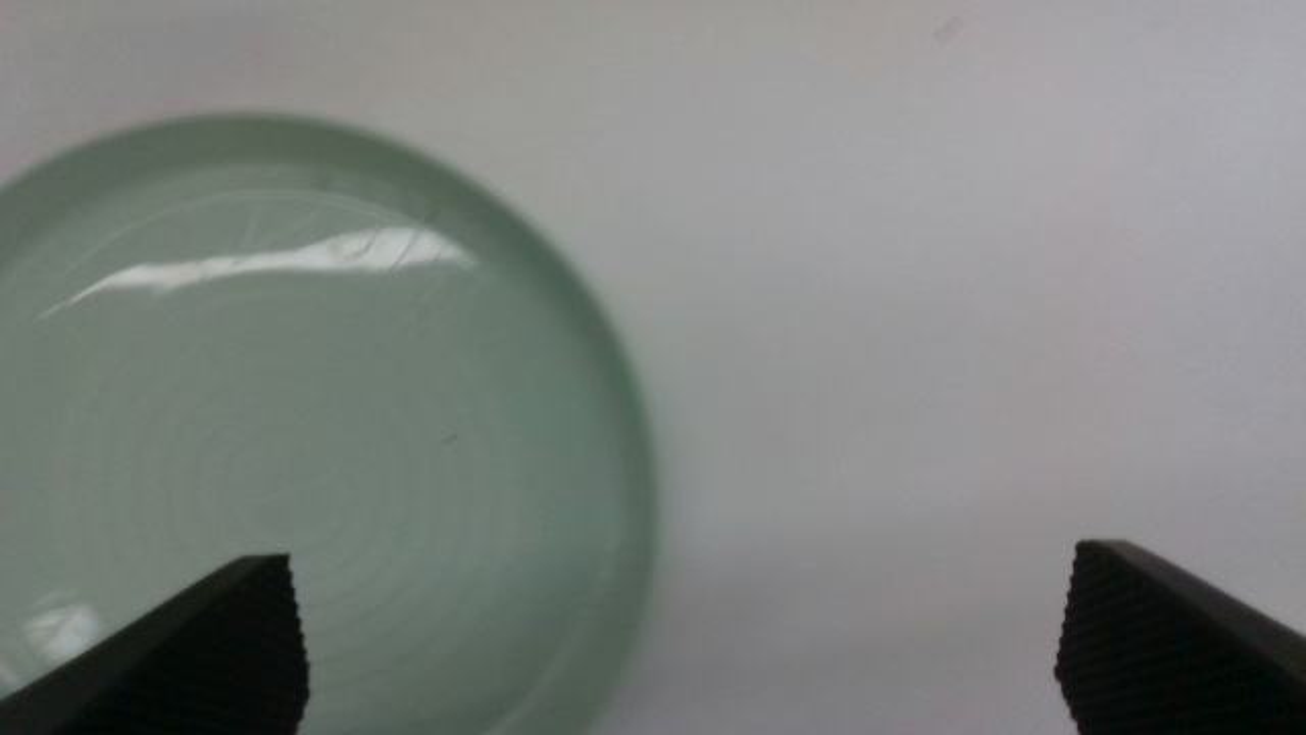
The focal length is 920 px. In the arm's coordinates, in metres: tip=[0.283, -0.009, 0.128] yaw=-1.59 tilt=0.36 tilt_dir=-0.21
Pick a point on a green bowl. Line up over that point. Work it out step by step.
Green bowl: pixel (286, 409)
Going straight down, the gripper lands at: (649, 497)
Offset right in the picture: about -0.086 m
Offset up in the picture: about 0.020 m
Picture right, in the arm's axes = (cos(yaw), sin(yaw)) = (cos(-1.59), sin(-1.59)) = (-0.019, -1.000)
Picture up, in the arm's axes = (-sin(yaw), cos(yaw)) = (1.000, -0.019)
Move = offset right * picture right + offset up * picture up = -0.086 * (-0.019, -1.000) + 0.020 * (1.000, -0.019) = (0.022, 0.086) m
Target = tip + move = (0.283, -0.009) + (0.022, 0.086) = (0.305, 0.077) m
Distance to move = sqrt(0.022^2 + 0.086^2) = 0.089 m
Already lined up (within 0.02 m)? 0.089 >= 0.02, so no
